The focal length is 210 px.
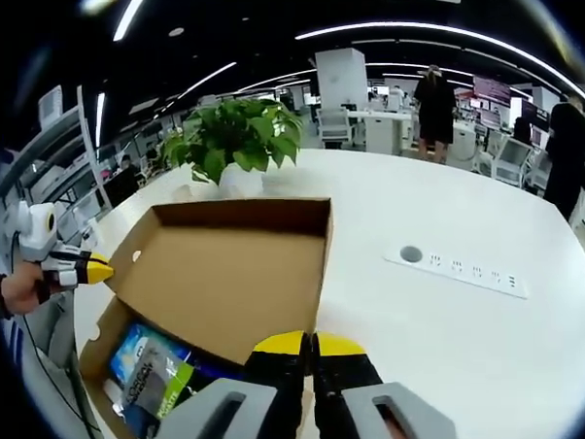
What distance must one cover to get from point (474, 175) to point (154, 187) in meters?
1.66

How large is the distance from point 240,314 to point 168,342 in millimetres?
110

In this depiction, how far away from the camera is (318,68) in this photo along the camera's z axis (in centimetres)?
425.1

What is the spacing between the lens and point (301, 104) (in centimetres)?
506.5

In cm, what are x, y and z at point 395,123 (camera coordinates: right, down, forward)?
(144.4, -142.6, 248.7)

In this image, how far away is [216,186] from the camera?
2.492 feet

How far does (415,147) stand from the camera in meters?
2.35

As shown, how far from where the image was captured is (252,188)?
569 mm

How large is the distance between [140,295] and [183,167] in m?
1.42

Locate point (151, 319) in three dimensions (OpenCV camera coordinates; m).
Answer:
(-0.164, 0.107, 0.172)

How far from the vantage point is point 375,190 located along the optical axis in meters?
0.52

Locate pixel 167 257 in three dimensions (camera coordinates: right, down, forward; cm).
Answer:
(-17.0, 4.8, 23.9)

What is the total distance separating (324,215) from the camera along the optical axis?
0.21 m

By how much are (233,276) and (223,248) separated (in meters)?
0.04

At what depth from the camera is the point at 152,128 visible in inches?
173.71

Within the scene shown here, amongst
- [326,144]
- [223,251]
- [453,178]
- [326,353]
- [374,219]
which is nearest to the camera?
[326,353]

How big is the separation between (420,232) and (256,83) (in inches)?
239.41

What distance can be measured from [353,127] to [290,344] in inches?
132.35

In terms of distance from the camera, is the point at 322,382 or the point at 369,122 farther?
the point at 369,122

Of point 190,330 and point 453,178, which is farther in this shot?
point 453,178

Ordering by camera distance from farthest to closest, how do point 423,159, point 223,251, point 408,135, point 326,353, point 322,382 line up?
1. point 408,135
2. point 423,159
3. point 223,251
4. point 326,353
5. point 322,382

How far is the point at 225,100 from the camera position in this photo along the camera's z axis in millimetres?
406
